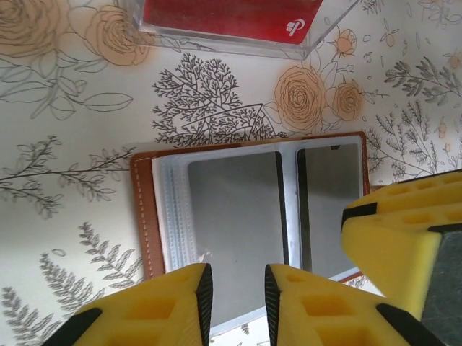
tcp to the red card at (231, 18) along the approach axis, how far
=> 8.2 cm
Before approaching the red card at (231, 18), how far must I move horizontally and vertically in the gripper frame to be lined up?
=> Left: 0.3 cm, up: 8.0 cm
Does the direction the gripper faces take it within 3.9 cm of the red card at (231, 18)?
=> No
